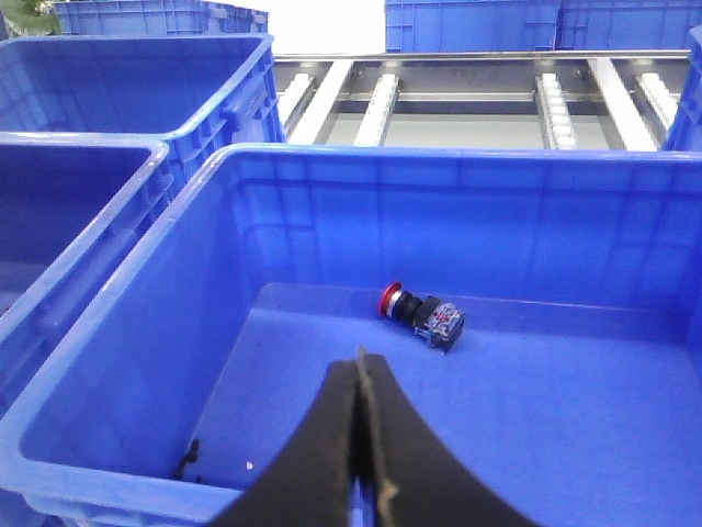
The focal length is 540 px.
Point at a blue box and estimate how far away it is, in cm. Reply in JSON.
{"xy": [420, 26], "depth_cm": 138.4}
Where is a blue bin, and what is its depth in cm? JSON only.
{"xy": [566, 392], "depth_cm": 44.4}
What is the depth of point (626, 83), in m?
0.990
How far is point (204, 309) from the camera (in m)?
0.448
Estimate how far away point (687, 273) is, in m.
0.467
